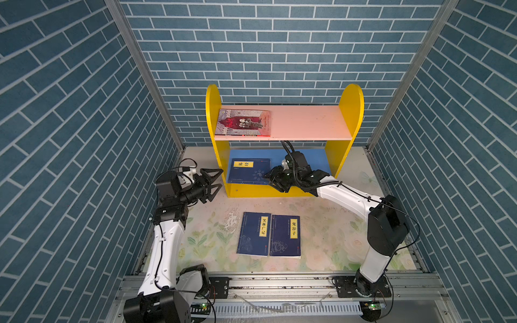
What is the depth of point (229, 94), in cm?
101.4
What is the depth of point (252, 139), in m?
0.70
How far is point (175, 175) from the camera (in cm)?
59.6
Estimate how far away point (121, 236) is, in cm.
76.1
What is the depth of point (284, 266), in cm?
80.7
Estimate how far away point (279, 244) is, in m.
0.85
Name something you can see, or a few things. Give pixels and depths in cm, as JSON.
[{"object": "illustrated red grey book", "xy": [244, 123], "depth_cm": 74.1}, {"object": "blue book", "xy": [254, 233], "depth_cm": 87.2}, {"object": "blue book underneath", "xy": [285, 242], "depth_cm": 85.6}]
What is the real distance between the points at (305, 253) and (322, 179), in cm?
39.1
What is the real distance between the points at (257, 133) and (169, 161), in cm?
72.4
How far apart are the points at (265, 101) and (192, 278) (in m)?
0.84
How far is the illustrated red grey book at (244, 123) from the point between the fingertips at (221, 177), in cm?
22.5
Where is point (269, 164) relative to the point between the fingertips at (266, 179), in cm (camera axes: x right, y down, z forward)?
1.2, -6.7, 8.1
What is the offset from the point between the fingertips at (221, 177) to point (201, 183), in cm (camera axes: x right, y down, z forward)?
-4.0, 1.5, -10.4
